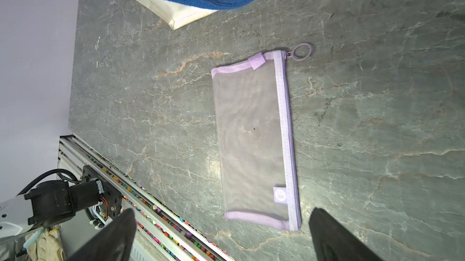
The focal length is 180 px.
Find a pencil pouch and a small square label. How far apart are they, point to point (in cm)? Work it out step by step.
Pencil pouch: at (259, 178), depth: about 26.1 cm
Small square label: at (280, 191), depth: about 24.4 cm
Gap across the image: about 2.8 cm
Depth gap = 26.1 - 24.4 = 1.7 cm
Straight-line distance = sqrt(gap across the image^2 + depth gap^2) = sqrt(2.8^2 + 1.7^2) = 3.3 cm
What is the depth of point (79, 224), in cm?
57.4
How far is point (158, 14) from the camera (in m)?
0.299
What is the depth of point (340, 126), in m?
0.209
